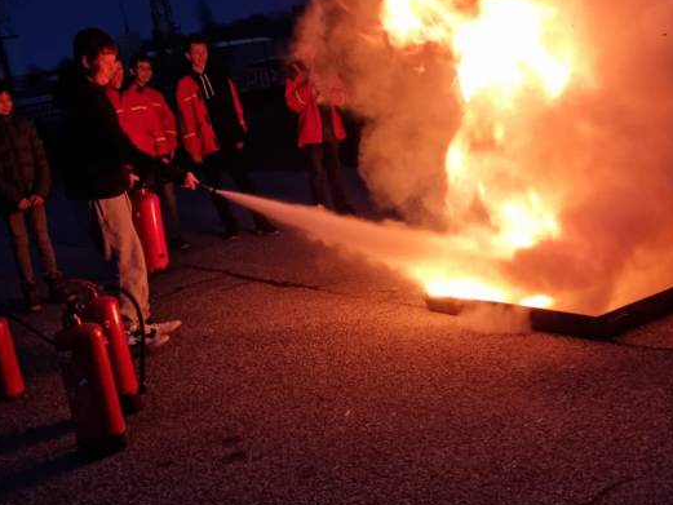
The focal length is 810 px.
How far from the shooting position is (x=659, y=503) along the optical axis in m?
3.21

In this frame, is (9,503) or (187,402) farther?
(187,402)

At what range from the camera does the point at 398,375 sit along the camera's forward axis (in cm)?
495

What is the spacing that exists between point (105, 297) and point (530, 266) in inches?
115

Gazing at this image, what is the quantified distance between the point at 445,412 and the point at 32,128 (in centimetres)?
548

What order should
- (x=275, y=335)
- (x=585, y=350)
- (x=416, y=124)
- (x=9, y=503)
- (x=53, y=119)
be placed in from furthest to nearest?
(x=53, y=119), (x=416, y=124), (x=275, y=335), (x=585, y=350), (x=9, y=503)

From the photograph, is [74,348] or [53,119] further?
[53,119]

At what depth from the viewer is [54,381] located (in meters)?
5.90

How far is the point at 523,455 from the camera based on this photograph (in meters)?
3.76

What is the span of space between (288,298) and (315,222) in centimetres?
223

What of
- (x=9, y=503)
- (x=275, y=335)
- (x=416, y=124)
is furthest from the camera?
(x=416, y=124)

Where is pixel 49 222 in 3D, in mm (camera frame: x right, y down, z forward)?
(-4978, -516, 14086)

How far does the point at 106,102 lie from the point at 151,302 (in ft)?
7.75

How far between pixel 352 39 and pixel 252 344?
385 centimetres

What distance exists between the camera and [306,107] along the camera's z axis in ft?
32.4

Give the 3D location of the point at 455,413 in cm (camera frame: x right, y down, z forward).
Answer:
(63, 86, 429)

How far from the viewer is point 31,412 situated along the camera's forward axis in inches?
209

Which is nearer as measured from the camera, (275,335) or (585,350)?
(585,350)

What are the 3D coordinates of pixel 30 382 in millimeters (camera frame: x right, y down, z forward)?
(-2237, 954, 5929)

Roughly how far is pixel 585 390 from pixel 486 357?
0.81 meters

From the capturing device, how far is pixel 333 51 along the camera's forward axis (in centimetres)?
914

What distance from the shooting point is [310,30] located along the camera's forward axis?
30.2 feet

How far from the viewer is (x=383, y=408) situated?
4.50 metres
